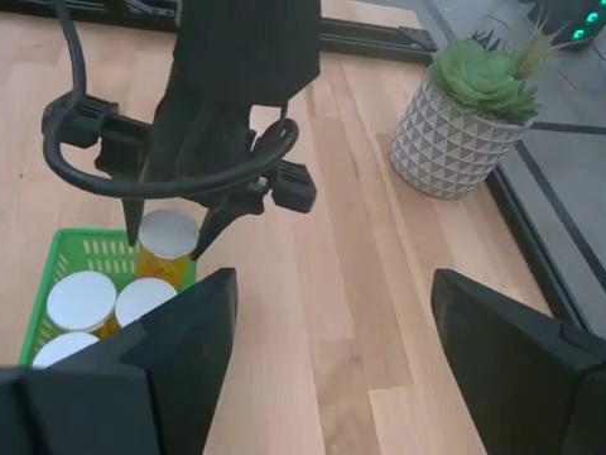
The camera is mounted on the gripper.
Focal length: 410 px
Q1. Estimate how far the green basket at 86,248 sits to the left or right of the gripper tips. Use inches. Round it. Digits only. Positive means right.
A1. -7

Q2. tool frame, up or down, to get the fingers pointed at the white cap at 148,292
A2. down

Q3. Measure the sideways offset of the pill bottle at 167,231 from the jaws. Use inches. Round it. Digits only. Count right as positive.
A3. -4

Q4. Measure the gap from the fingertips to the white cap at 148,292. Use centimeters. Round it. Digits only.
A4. 23

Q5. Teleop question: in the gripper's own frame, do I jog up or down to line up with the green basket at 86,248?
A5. down

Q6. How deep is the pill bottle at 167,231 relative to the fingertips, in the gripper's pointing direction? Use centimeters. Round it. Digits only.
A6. 19

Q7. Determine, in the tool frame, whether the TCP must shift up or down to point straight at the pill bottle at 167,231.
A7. down

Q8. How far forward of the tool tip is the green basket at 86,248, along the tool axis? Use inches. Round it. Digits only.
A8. 8

